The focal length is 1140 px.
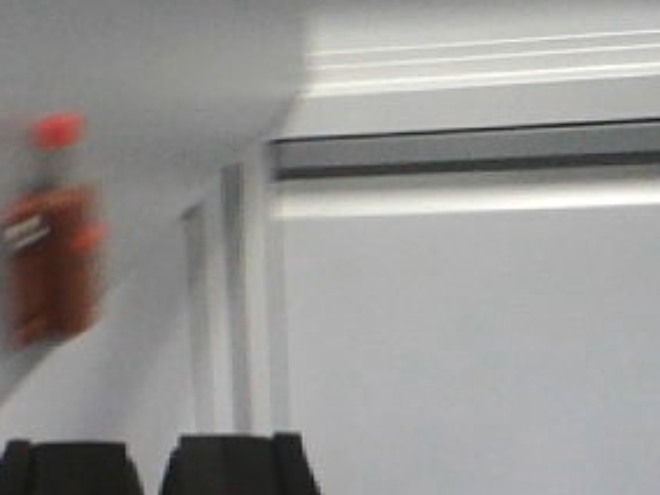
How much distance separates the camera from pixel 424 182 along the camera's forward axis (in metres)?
0.67

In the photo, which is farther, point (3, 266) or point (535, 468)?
point (535, 468)

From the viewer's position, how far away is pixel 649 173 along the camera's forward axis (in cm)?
67.0

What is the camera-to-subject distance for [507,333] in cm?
69.1

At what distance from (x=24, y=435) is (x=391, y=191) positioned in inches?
11.35

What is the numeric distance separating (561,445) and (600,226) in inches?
5.27

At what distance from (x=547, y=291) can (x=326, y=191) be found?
0.448ft

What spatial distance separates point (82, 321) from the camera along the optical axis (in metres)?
0.30

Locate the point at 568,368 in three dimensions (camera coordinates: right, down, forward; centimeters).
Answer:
(13.5, 6.9, 69.4)

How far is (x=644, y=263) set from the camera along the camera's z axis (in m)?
0.68

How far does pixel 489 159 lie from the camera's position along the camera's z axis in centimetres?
66.1

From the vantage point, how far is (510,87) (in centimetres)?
63.2

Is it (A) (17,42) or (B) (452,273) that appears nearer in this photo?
(A) (17,42)

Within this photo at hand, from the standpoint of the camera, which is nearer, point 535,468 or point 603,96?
point 603,96

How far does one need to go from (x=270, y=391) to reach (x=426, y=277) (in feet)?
0.39

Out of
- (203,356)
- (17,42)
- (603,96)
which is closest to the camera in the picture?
(17,42)

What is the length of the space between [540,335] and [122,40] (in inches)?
16.43

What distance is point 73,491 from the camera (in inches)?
4.15

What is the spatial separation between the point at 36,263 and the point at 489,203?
41.7 centimetres

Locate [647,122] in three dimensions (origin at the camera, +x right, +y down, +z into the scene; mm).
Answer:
(168, -68, 654)

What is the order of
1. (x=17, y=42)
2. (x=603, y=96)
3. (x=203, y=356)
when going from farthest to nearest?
(x=203, y=356)
(x=603, y=96)
(x=17, y=42)

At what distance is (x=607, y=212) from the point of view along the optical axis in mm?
670

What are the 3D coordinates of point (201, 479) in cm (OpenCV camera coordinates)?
(-1.2, 2.1, 10.5)
